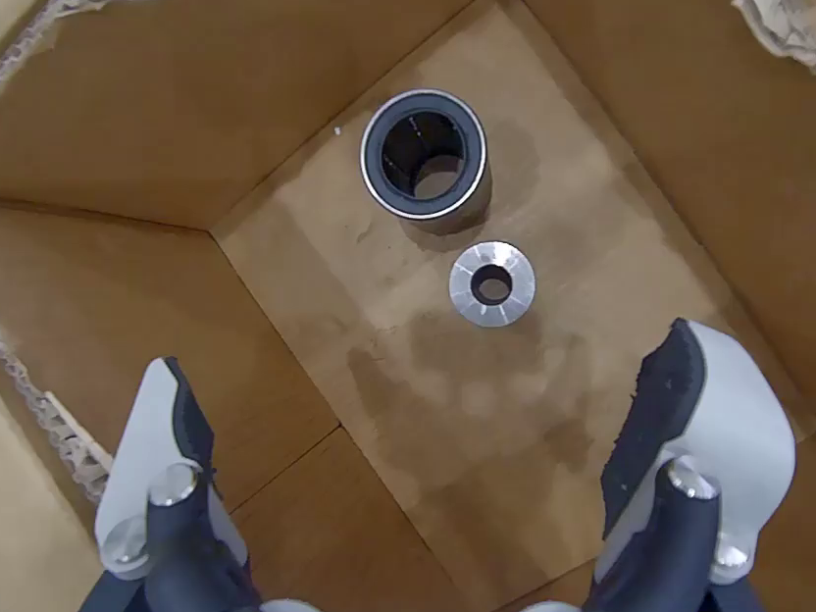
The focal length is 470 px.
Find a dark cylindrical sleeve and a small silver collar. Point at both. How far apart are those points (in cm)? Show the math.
Dark cylindrical sleeve: pixel (422, 155), depth ~ 23.7 cm
Small silver collar: pixel (493, 285), depth ~ 21.6 cm
Offset in the image plane ~ 7.6 cm
Depth offset = 23.7 - 21.6 = 2.1 cm
Distance = sqrt(offset in the image plane**2 + depth offset**2) = sqrt(7.6**2 + 2.1**2) = 7.9 cm
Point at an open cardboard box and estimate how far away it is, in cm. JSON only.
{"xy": [124, 28], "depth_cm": 13.7}
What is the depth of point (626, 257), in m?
0.24
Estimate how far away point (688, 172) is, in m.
0.20
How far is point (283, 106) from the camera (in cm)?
22.2
